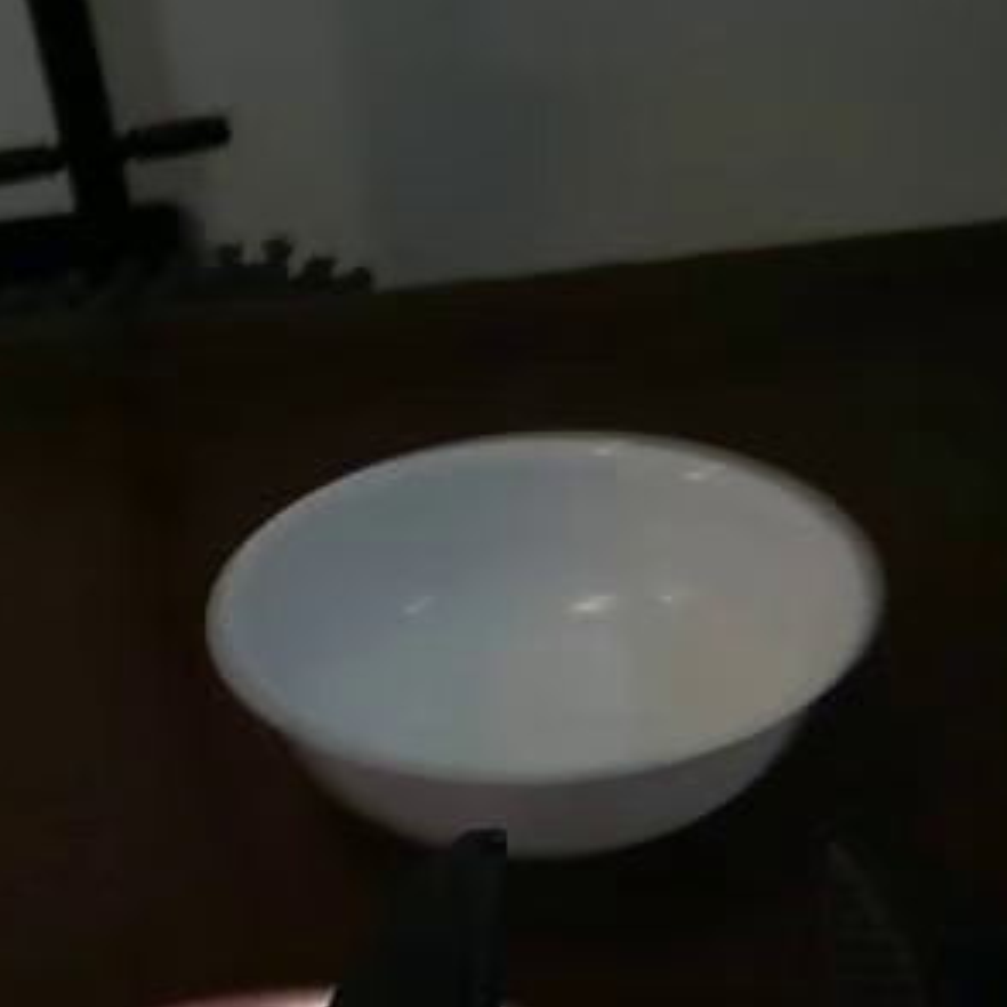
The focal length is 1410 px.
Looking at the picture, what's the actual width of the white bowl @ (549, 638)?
~159 millimetres
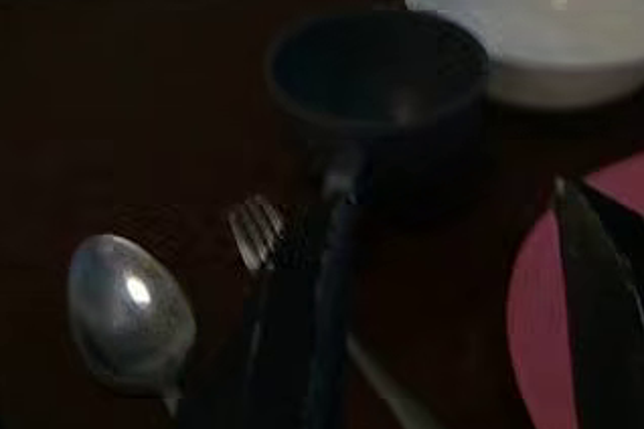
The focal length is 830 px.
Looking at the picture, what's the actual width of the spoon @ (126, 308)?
~54 millimetres
